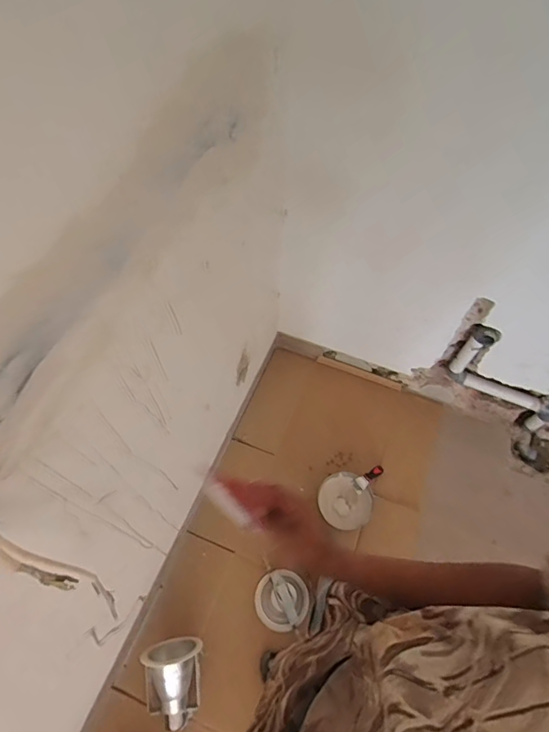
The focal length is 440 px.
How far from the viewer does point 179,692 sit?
1.201 m

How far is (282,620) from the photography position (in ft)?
4.166

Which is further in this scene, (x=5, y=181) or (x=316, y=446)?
(x=316, y=446)

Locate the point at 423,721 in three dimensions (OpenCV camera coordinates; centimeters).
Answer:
(9.3, 22.2, 28.2)

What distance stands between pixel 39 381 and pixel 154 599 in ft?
3.608

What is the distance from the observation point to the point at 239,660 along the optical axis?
1.337m

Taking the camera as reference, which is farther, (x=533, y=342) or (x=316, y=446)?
(x=316, y=446)

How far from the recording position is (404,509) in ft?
5.030

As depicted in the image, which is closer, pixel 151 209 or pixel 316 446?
pixel 151 209

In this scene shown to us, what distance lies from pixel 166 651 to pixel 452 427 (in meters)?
1.241

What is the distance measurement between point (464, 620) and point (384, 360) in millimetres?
1400

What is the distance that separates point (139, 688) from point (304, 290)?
4.310ft

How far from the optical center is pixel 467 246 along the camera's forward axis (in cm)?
118.3

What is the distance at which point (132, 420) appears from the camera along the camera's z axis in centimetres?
81.1

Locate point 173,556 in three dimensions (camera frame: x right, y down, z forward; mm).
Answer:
(-322, 609, 1428)

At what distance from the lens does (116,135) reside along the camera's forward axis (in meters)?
0.564

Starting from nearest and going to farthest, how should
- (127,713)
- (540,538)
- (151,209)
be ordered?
1. (151,209)
2. (127,713)
3. (540,538)

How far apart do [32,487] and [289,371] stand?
4.035ft

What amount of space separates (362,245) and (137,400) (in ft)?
2.995

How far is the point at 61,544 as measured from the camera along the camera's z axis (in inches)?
28.92

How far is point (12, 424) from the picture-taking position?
1.684 ft

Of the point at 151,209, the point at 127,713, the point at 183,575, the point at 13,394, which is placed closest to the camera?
the point at 13,394

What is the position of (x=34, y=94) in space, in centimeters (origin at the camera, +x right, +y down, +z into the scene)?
(-27.5, -31.2, 49.0)
